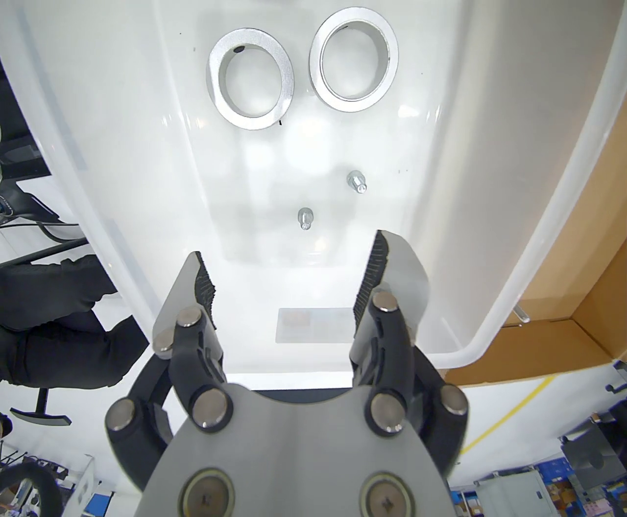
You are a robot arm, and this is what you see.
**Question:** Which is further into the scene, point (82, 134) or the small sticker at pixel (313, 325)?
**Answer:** small sticker at pixel (313, 325)

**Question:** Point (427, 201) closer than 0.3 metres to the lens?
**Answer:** yep

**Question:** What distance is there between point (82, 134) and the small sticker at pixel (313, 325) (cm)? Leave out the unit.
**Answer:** 16.1

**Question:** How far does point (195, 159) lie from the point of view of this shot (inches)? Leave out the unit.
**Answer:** 6.6

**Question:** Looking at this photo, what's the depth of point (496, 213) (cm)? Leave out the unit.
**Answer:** 11.6

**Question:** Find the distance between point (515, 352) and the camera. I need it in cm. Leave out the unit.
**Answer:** 24.0

